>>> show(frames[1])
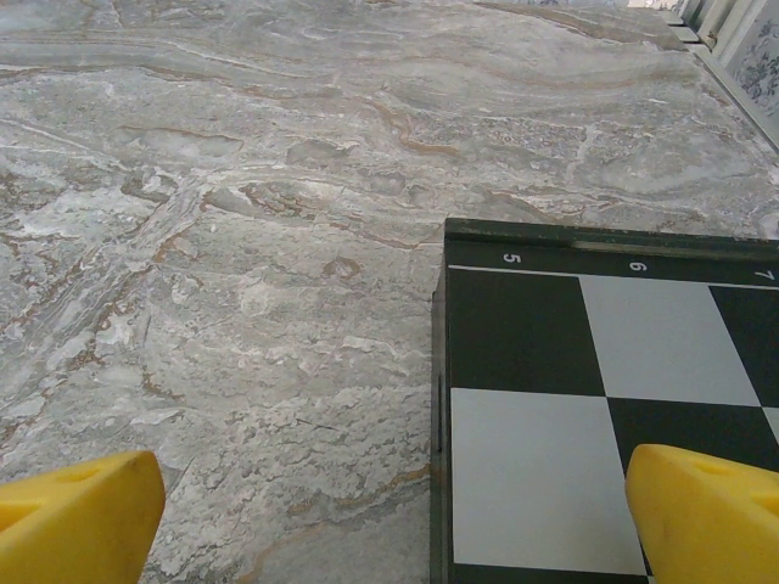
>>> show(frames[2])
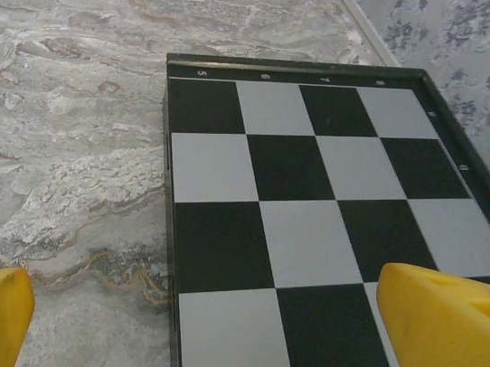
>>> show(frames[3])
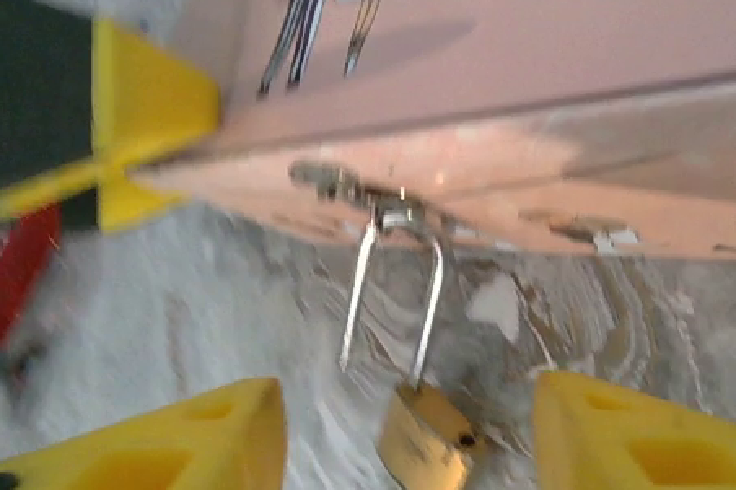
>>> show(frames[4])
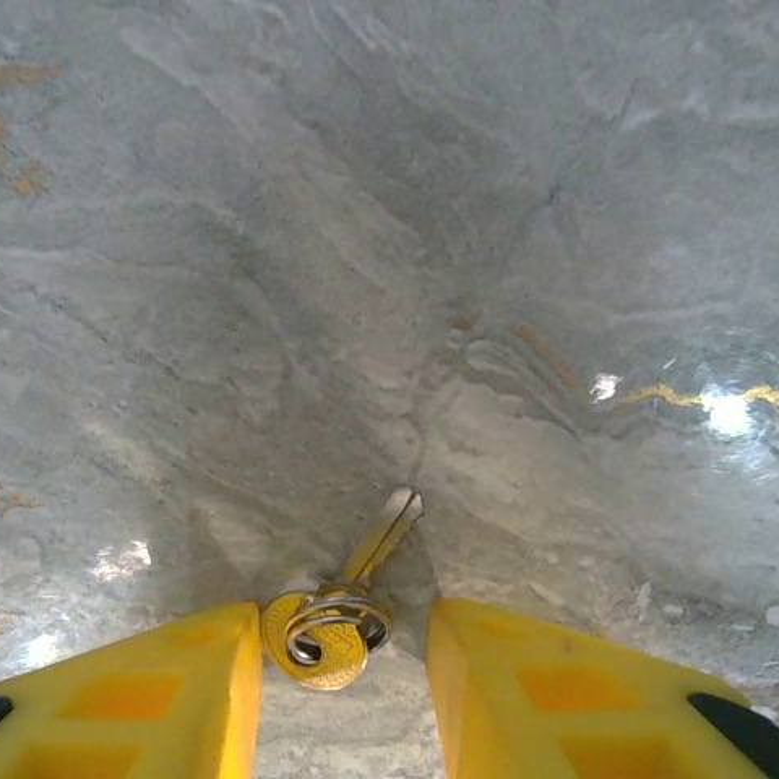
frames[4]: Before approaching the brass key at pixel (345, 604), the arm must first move 1 mm to the left and 8 mm up.
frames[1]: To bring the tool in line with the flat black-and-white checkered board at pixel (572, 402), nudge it right.
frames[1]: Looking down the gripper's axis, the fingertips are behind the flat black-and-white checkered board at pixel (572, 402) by 27 mm.
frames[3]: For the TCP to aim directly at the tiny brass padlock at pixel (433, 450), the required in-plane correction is 7 mm to the right and 68 mm down.
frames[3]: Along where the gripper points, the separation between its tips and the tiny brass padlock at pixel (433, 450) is 49 mm.
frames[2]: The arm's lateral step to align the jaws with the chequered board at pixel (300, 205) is 45 mm to the right.
